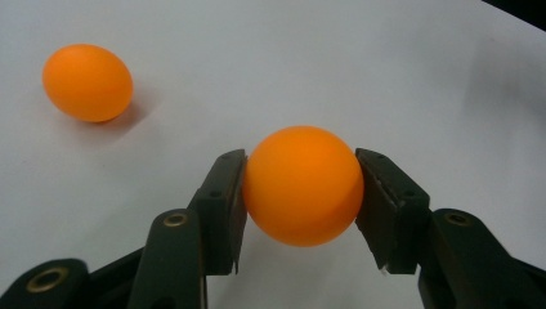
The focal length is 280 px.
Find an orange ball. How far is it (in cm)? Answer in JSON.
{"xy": [304, 179], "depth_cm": 6.8}
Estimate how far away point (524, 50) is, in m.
0.310
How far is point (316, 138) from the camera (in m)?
0.077
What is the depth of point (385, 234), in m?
0.073
